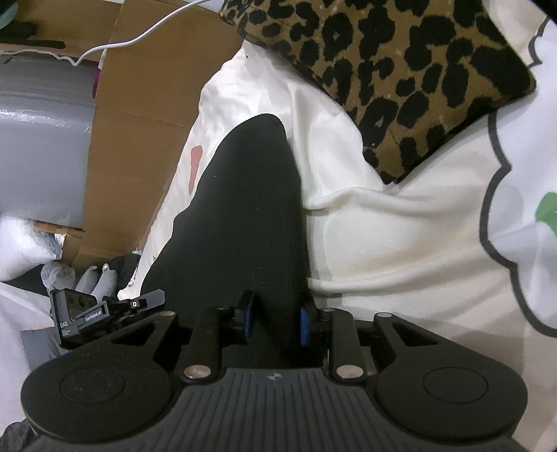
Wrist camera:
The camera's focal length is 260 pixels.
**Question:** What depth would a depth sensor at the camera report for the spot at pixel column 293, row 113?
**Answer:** 6.4 inches

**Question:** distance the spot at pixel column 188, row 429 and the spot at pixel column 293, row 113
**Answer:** 7.0 inches

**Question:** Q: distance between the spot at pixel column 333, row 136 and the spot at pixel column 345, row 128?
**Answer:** 0.4 inches

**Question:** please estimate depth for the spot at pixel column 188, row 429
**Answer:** 1.4 inches

